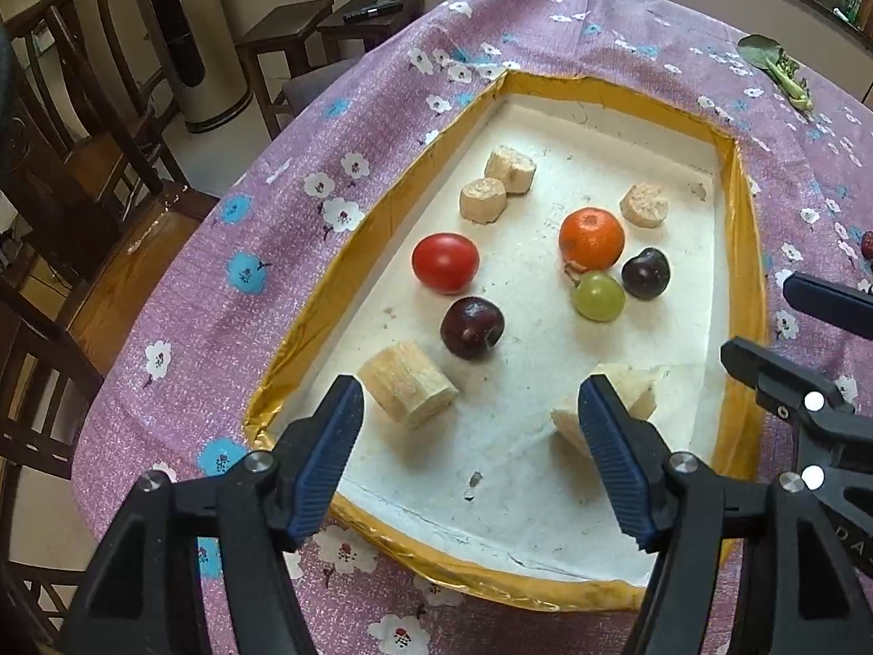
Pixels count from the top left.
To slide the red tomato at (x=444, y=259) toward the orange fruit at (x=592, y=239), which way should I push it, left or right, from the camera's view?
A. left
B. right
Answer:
B. right
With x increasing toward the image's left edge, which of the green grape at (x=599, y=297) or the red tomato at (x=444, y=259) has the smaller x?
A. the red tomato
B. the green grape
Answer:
B. the green grape
